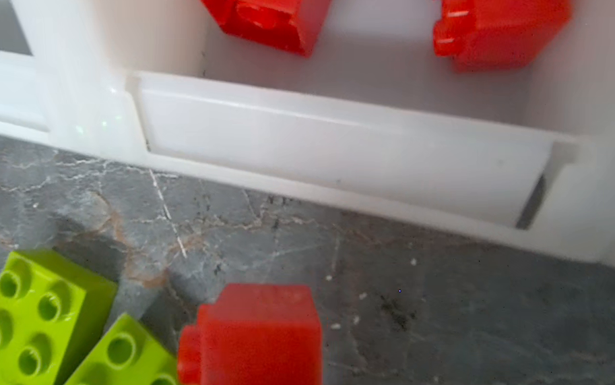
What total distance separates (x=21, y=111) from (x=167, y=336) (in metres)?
0.080

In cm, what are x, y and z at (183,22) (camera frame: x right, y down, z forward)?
(-3.7, -4.7, 12.7)

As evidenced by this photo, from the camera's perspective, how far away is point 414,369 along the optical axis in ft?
0.449

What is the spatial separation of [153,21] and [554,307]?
12.8 centimetres

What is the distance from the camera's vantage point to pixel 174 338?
146 millimetres

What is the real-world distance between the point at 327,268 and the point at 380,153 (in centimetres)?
5.1

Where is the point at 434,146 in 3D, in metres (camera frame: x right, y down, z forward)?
(0.025, -0.009, 0.098)

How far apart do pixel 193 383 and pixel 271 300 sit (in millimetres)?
19

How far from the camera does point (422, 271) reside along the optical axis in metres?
0.138

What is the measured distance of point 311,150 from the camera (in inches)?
4.13

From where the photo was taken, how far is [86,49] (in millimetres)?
94

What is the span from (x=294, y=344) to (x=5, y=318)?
0.113m

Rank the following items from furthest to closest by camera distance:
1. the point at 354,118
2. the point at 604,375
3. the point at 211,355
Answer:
1. the point at 604,375
2. the point at 354,118
3. the point at 211,355

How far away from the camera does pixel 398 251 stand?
0.458ft

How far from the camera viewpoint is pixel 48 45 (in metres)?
0.095

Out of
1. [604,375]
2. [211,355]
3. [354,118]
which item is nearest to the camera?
[211,355]

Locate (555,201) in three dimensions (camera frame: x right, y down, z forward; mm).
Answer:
(47, 1, 96)

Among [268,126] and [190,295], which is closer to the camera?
[268,126]

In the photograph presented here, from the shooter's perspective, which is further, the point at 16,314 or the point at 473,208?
the point at 16,314

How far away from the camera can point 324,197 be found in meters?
0.112

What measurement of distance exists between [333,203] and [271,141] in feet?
0.069

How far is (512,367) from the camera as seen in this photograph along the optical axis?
13.4 cm

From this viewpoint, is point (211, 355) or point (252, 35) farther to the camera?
point (252, 35)
